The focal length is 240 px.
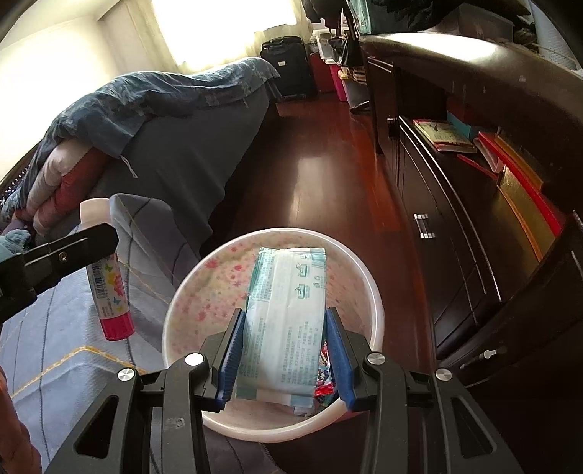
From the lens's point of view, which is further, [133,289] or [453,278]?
[453,278]

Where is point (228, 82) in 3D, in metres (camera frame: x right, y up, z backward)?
(-0.293, 0.754, -0.932)

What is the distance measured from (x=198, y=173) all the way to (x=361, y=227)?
24.05 inches

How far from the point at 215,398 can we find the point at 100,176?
58.7 cm

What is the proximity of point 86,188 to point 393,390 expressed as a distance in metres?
0.631

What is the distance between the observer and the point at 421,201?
1.748 ft

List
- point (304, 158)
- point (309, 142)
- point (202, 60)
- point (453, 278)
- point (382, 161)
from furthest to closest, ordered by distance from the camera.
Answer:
point (202, 60) → point (309, 142) → point (304, 158) → point (382, 161) → point (453, 278)

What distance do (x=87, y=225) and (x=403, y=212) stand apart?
0.920 metres

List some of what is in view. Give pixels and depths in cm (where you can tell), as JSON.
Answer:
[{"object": "bottle", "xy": [109, 290]}, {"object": "teal-and-white wet-wipe pack", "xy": [287, 320], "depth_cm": 11.2}]

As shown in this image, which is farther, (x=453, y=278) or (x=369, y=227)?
(x=369, y=227)

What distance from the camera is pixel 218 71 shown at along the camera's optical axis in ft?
2.956

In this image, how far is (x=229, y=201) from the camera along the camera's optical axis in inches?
44.39

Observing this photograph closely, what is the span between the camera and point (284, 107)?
2.113m

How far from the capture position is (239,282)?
0.308 metres

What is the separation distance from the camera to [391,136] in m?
0.693

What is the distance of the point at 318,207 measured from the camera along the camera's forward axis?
961 millimetres

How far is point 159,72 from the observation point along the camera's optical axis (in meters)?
0.527

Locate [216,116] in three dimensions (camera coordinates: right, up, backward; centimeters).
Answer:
(-30.8, 51.2, -86.0)
